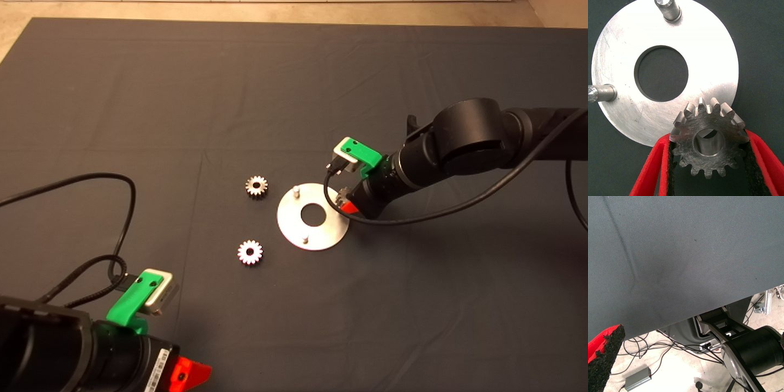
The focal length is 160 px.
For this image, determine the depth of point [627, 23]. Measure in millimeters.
143 mm.
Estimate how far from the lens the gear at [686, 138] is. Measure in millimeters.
79 mm.
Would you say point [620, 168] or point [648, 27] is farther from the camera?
Point [620, 168].
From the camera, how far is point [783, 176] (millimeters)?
61 mm.
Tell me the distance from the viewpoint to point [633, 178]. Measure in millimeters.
162 mm.
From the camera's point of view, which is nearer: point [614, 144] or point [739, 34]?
Point [739, 34].
